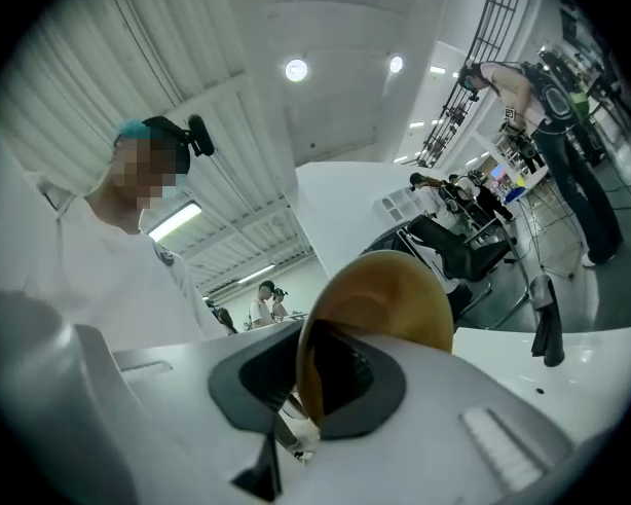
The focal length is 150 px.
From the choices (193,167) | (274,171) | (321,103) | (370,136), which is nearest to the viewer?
(193,167)

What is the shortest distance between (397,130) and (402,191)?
16.696 ft

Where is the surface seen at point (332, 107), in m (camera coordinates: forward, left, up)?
(3.760, -0.558, 4.540)

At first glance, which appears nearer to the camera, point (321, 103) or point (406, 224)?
point (406, 224)

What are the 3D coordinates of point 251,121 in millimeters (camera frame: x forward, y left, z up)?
(1265, 677, 1377)

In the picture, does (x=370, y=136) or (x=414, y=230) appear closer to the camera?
(x=414, y=230)

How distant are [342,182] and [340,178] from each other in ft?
0.421

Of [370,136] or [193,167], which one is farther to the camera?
[370,136]

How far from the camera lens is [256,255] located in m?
4.167

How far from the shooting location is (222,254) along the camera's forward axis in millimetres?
3261

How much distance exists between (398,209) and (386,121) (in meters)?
5.096

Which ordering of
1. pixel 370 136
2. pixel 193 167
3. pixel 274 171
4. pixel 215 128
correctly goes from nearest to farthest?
pixel 215 128 < pixel 193 167 < pixel 274 171 < pixel 370 136

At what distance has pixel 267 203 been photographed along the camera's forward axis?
8.444ft

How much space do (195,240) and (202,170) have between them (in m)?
1.477

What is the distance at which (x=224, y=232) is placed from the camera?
8.197 ft

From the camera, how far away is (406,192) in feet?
8.979

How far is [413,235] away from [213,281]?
4990 mm

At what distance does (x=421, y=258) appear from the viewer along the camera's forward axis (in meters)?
1.264

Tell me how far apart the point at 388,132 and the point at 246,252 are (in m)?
7.308

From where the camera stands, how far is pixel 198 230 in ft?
7.425

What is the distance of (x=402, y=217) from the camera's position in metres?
2.597

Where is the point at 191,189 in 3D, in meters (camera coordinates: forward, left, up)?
(1.532, 1.536, 0.764)

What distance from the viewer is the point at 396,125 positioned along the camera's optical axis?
16.401 feet
